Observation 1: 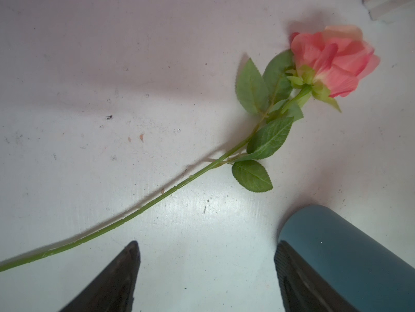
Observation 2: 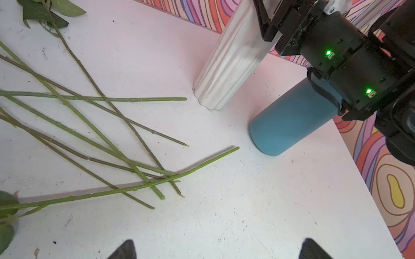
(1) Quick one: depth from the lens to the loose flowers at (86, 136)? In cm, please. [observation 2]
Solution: 28.5 centimetres
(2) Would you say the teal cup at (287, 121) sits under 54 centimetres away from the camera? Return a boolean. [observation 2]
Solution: True
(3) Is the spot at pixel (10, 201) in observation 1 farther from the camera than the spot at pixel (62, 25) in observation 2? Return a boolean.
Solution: False
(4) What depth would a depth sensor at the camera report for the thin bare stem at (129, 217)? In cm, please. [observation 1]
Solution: 19.9 centimetres
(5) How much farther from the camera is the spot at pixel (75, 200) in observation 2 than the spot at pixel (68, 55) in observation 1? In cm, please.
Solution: 8.8 centimetres
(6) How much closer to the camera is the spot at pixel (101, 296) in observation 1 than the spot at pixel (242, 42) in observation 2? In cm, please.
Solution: 24.8 centimetres
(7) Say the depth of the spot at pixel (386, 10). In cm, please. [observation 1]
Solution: 19.2 centimetres
